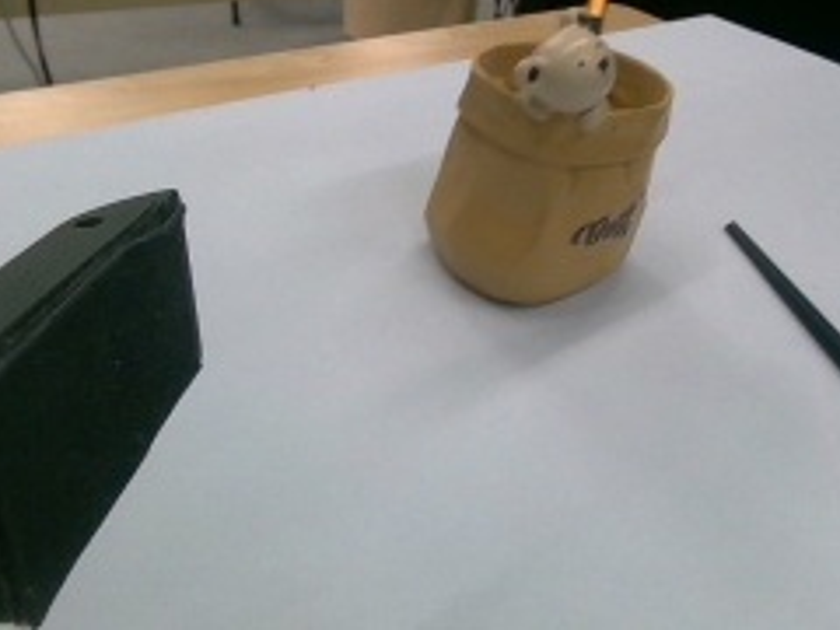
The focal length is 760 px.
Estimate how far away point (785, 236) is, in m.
0.354
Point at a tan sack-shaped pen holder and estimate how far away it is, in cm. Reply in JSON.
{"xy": [533, 215], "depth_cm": 25.9}
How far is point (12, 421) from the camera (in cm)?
6.1
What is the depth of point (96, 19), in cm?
230.5
